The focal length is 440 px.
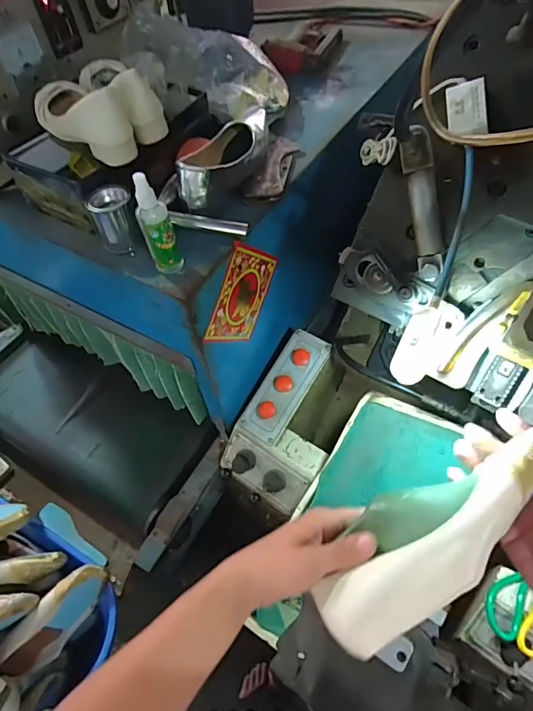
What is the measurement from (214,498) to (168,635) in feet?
1.933

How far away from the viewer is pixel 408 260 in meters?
0.509

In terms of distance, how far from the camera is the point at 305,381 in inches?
33.43

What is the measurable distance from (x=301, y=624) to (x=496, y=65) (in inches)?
26.11

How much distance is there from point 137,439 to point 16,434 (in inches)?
12.10

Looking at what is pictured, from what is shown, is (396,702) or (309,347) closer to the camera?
(396,702)

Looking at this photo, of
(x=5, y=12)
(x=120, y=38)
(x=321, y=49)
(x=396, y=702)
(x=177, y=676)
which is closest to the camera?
(x=177, y=676)

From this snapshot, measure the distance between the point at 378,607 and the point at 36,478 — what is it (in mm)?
960

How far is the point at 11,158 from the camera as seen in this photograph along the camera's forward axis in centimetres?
63.7

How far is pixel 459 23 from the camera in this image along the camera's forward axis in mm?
468

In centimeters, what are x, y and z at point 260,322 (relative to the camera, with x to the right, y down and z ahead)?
(-1.1, -6.1, 82.0)

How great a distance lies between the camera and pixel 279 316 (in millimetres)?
888

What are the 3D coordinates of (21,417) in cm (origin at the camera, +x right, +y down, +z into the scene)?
(-58.7, 14.8, 105.3)

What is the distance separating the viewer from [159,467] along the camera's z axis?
0.982 meters

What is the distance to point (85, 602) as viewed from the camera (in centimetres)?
72.9

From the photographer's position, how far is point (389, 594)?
14.16 inches

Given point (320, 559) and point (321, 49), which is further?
point (321, 49)

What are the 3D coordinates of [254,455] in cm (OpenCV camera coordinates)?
(-2.3, 19.4, 84.9)

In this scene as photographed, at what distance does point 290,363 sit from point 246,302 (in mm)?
187

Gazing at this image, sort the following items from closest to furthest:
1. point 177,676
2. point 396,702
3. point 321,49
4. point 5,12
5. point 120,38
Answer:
point 177,676 → point 396,702 → point 5,12 → point 120,38 → point 321,49

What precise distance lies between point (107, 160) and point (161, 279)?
17.7 centimetres

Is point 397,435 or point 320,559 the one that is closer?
point 320,559

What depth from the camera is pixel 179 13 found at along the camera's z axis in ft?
2.941
